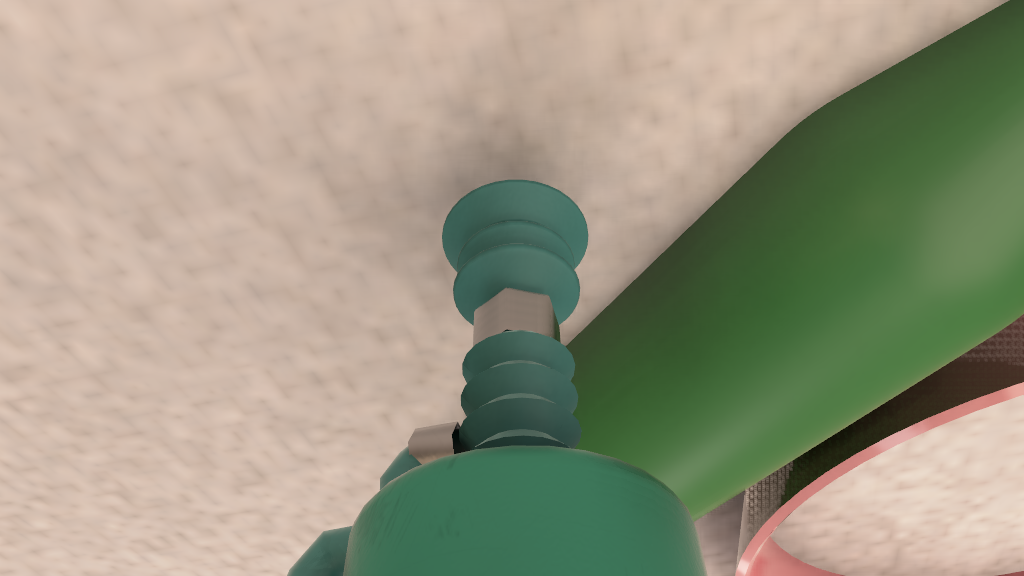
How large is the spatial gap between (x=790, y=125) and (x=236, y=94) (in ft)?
0.316

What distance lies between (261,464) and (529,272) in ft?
0.420

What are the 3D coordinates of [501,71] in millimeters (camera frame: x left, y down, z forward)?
(2, -36, 121)

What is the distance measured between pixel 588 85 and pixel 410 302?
0.062 m

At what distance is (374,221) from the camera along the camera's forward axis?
0.143 m

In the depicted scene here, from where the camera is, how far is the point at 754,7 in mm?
114

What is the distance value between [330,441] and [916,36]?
0.524ft

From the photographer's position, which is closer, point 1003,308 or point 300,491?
point 1003,308

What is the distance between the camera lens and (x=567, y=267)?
0.111 meters

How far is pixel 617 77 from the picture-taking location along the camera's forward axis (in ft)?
0.402

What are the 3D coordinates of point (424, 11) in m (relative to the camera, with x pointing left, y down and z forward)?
(0.014, -0.043, 0.114)

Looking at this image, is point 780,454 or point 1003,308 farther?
point 780,454

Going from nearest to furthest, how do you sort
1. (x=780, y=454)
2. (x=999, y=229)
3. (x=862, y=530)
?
(x=999, y=229) < (x=780, y=454) < (x=862, y=530)

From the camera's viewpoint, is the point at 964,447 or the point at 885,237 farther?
the point at 964,447

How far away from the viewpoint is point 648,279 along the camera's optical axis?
0.494 ft

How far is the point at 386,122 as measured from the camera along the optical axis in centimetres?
12.8

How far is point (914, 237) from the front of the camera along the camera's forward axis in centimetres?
11.6

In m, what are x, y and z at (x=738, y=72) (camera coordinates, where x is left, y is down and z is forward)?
(-0.038, -0.036, 0.122)

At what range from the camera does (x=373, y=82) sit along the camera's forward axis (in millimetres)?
123

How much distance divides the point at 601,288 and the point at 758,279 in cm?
3.6

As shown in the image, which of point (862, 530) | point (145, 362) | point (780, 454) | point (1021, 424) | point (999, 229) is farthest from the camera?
point (862, 530)

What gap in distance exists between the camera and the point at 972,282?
4.60 inches

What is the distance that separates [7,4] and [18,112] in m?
0.020
